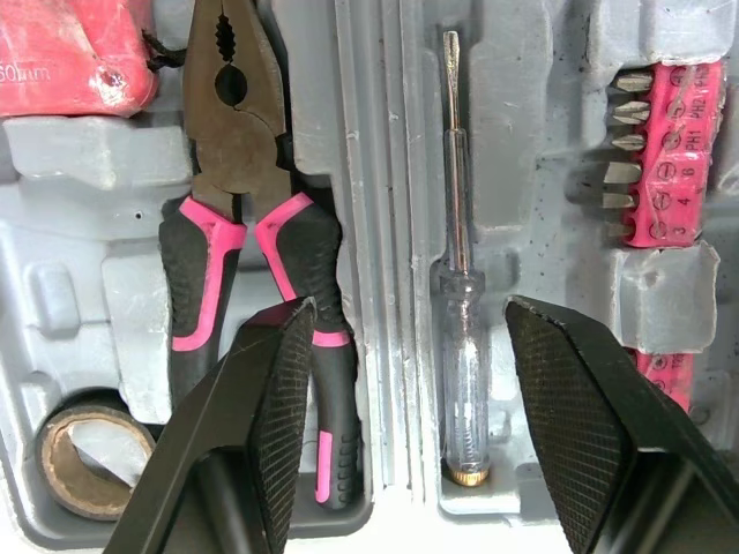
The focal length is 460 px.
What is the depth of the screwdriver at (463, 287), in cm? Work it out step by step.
Actual span ≈ 13.1 cm
Endpoints: (459, 41), (467, 486)
Span in the image = sqrt((467 - 459)^2 + (486 - 41)^2) = 445 px
Distance = focal length * actual span / span in the image = 460 * 13.1 / 445 = 13.5 cm
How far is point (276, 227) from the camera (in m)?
0.12
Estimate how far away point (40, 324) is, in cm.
13.7
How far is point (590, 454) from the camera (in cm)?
6.7
